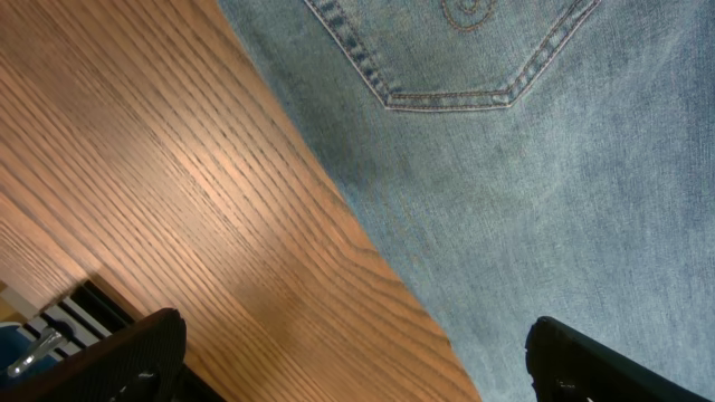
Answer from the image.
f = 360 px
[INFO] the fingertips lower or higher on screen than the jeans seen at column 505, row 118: lower
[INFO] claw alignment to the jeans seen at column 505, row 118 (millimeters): right by 82; up by 25
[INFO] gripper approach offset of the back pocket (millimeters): 133
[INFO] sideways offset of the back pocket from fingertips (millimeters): right by 48
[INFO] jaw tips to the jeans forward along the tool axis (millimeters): 131
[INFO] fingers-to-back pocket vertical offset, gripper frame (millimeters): up by 58
